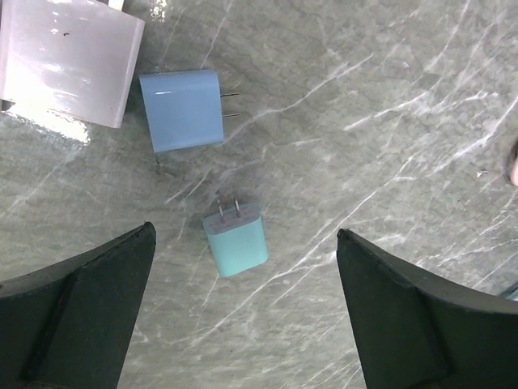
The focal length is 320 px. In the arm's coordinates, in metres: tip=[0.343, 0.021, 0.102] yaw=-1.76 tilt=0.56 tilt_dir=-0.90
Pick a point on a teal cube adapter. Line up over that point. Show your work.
Teal cube adapter: pixel (235, 231)
Where the gripper would land: (201, 167)
Gap right in the image ≈ 0.015 m
Gap up in the image ≈ -0.041 m
Image right, in the arm's axes = (cos(yaw), sin(yaw)) = (cos(-1.76), sin(-1.76)) = (-0.188, -0.982)
Image up, in the arm's axes = (-sin(yaw), cos(yaw)) = (0.982, -0.188)
Move = gap right × image right + gap up × image up = 0.015 × (-0.188, -0.982) + (-0.041) × (0.982, -0.188) = (-0.043, -0.007) m
Goal = tip + move = (0.343, 0.021) + (-0.043, -0.007) = (0.300, 0.014) m
Length of the move = √((-0.043)² + (-0.007)²) = 0.044 m
Lined up to begin with (within 0.02 m)? 0.044 ≥ 0.02, so no
